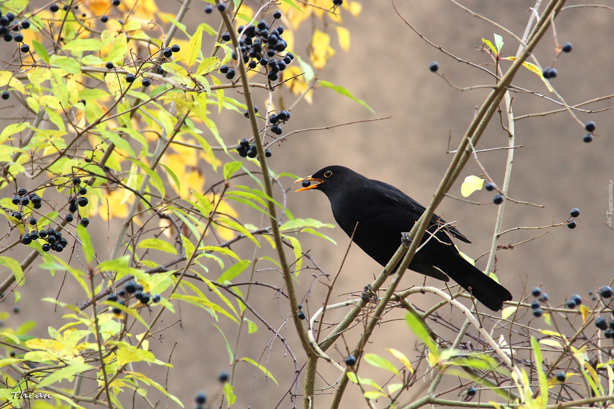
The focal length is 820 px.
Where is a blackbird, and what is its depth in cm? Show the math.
Pixel: (395, 220)
Opposite edges: (312, 175), (508, 300)
Apparent size = sqrt((508 - 312)^2 + (300 - 175)^2) = 232 px
Actual size ≈ 15.0 cm
Distance = focal length * actual size / apparent size = 820 * 15.0 / 232 = 53.0 cm
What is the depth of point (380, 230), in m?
0.53
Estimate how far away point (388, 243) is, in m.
0.53
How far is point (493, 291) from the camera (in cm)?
47.9
